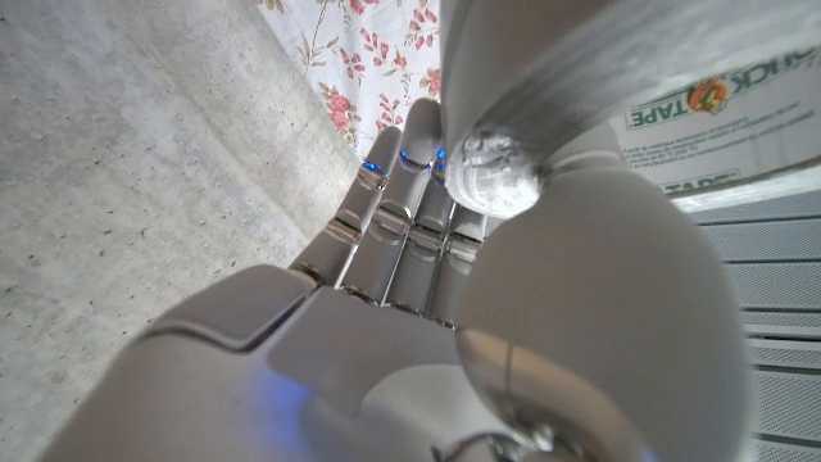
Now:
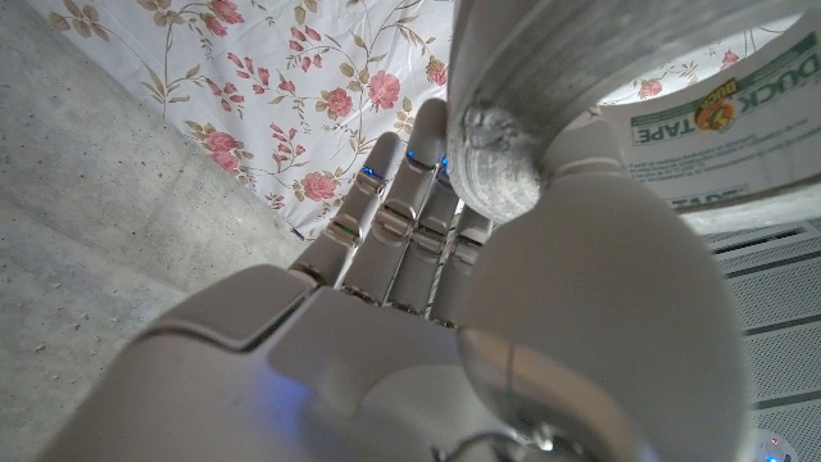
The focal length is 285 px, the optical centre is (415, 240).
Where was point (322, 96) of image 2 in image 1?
[427, 74]
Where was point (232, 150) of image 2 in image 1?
[346, 112]
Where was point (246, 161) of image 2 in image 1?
[355, 123]
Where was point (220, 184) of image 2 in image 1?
[330, 142]
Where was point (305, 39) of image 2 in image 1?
[424, 20]
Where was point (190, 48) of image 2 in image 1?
[335, 22]
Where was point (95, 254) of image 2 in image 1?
[243, 170]
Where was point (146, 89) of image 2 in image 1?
[298, 52]
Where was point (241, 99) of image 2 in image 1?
[362, 69]
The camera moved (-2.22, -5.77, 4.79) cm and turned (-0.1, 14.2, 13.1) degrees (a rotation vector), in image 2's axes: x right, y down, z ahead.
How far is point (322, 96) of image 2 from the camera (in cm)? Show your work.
In image 1: (427, 74)
Lens distortion: small, but non-square pixels can throw off triangulation
Estimated depth ≈ 52.4 cm
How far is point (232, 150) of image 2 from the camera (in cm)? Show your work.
In image 1: (346, 112)
Lens distortion: small, but non-square pixels can throw off triangulation
Estimated depth ≈ 59.2 cm
